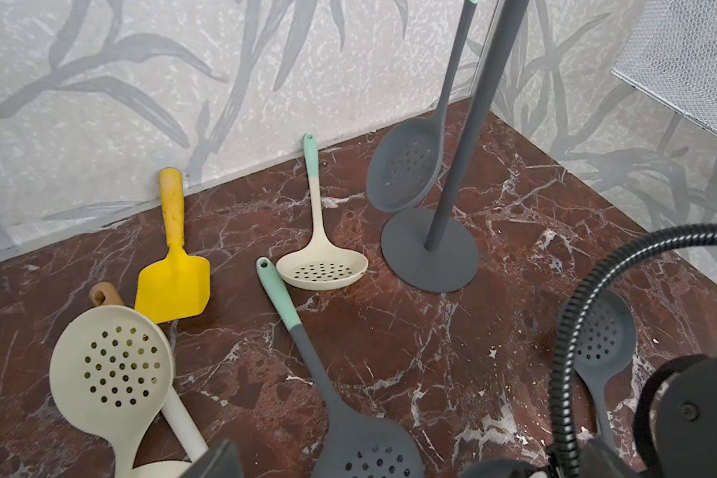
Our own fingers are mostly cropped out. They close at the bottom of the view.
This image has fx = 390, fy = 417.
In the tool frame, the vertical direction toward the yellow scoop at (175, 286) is down.
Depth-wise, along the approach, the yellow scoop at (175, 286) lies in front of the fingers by 28 centimetres.
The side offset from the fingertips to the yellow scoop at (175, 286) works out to 25 centimetres to the left.
